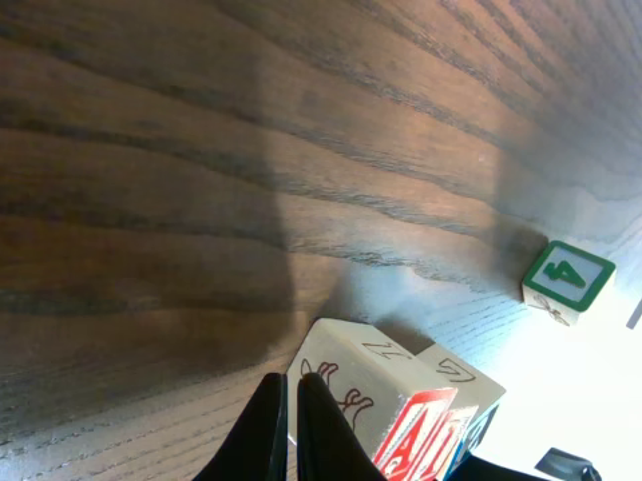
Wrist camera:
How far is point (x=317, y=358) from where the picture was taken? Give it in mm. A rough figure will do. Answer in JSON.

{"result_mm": 107}

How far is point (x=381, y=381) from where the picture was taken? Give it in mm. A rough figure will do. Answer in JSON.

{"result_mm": 100}

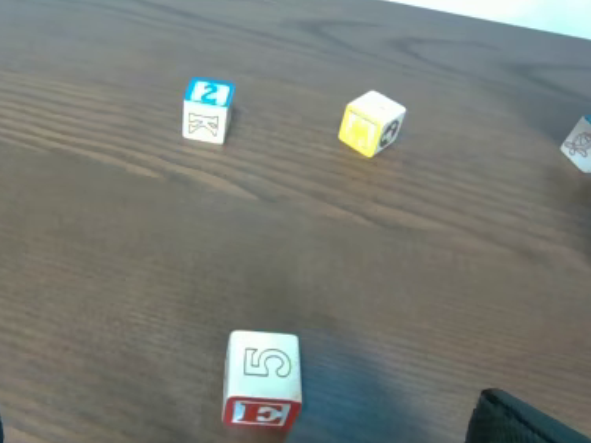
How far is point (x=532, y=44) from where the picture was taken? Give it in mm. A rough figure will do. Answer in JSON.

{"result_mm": 547}

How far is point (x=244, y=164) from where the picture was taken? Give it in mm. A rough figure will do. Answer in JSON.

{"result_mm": 339}

